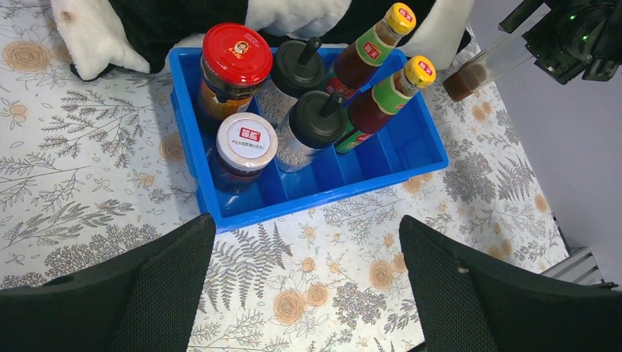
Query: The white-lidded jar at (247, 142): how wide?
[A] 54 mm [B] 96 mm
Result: [A]
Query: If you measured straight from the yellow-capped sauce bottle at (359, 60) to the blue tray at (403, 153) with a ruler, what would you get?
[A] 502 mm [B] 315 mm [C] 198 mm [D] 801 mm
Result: [C]
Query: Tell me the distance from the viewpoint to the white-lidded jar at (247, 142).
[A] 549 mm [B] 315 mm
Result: [B]
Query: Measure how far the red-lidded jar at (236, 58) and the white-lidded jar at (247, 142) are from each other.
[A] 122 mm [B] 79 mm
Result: [B]
